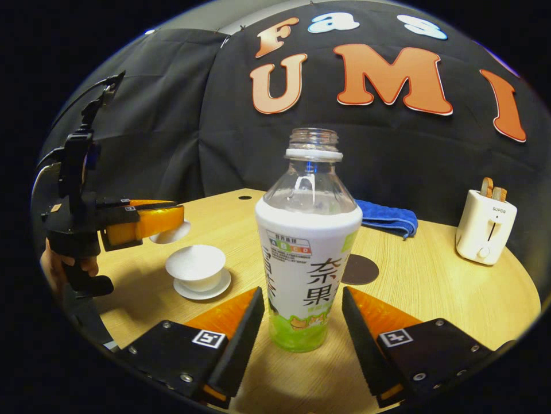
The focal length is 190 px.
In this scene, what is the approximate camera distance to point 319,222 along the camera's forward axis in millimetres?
78

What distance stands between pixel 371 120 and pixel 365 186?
8.85 inches

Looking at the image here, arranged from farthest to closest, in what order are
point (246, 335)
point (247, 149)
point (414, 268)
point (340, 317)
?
1. point (247, 149)
2. point (414, 268)
3. point (340, 317)
4. point (246, 335)

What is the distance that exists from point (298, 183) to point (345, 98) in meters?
0.52

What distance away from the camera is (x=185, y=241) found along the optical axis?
0.37 meters

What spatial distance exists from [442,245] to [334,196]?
41.6cm

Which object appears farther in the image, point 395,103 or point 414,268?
point 395,103

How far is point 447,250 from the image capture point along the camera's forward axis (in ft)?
0.86

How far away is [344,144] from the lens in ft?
1.62

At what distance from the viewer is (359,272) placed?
260 millimetres

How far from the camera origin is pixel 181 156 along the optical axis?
788mm

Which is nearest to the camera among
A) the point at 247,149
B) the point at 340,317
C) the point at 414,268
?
the point at 340,317

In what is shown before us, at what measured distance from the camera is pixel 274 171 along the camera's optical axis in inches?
26.81

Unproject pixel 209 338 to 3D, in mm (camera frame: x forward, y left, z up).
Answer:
(65, 36, -73)

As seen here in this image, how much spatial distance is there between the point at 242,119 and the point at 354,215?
730 mm

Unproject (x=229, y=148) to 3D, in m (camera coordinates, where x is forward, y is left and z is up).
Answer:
(0.735, 0.202, 0.279)

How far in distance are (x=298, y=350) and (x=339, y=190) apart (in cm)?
16.8

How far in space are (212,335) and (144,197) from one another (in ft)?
3.57

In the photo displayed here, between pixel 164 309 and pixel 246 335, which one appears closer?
pixel 246 335

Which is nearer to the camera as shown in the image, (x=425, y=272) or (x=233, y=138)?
(x=425, y=272)

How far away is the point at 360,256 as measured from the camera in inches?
11.88

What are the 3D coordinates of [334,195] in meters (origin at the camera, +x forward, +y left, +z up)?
(0.086, -0.029, 0.006)

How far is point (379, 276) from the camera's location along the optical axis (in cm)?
24.1
